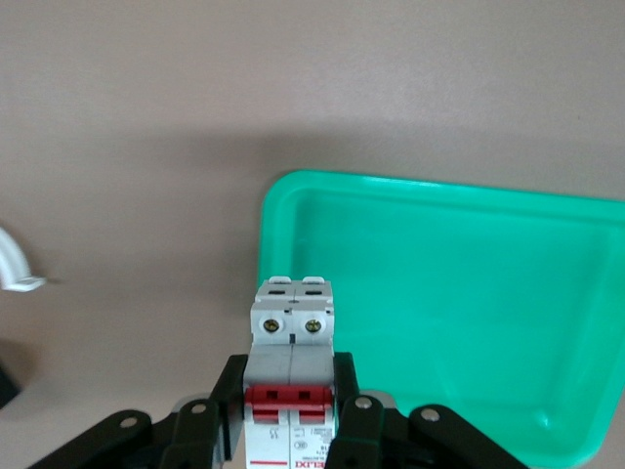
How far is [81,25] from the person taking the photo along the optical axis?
0.960ft

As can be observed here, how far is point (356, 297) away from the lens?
0.346 metres

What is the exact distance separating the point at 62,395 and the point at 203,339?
0.172 m

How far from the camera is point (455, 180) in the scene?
0.313 metres

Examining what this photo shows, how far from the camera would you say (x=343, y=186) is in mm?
295

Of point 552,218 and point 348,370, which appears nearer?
point 348,370

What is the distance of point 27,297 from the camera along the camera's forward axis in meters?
0.362

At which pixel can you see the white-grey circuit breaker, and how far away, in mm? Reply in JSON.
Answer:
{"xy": [294, 337], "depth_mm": 162}

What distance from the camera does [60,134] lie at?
31.7 centimetres

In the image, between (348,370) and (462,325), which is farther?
(462,325)

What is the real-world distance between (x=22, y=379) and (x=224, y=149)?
0.325m

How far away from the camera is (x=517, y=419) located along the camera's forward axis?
37.3cm

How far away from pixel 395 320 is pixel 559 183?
18.1cm

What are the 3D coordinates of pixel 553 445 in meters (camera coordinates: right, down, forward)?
(0.230, 0.201, 0.361)

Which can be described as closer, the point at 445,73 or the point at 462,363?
the point at 445,73

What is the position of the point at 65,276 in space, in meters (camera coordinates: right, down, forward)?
(-0.235, 0.038, 0.354)

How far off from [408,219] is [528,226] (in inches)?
4.02

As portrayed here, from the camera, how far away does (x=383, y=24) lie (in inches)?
11.16
